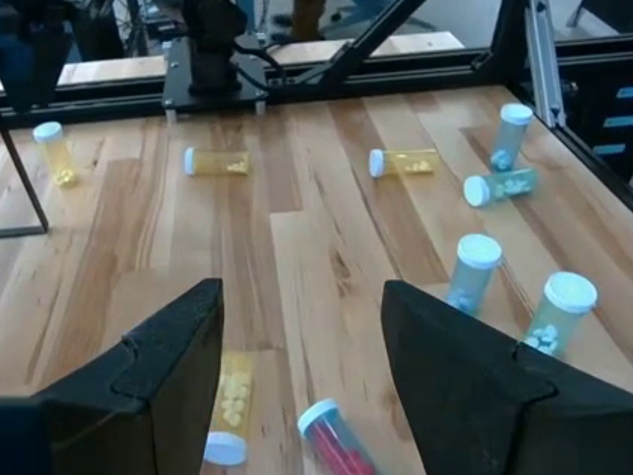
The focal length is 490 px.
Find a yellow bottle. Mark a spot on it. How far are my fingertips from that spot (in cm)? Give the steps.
Where the fingertips would meet: pixel (312, 304), depth ≈ 11.0 cm
Yellow bottle: pixel (48, 133), depth ≈ 46.2 cm
Forward = object depth − fingertip depth = 46.2 − 11.0 = 35.2 cm
Right of the fingertips ≈ -21.8 cm
Down from the fingertips ≈ -10.1 cm
Total distance = √(forward² + right² + down²) = √(35.2² + (-21.8)² + (-10.1)²) = 42.6 cm
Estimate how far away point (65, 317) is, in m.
0.36
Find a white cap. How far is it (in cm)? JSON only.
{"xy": [570, 289], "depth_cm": 28.3}
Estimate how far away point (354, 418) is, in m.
0.29
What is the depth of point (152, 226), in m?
0.43
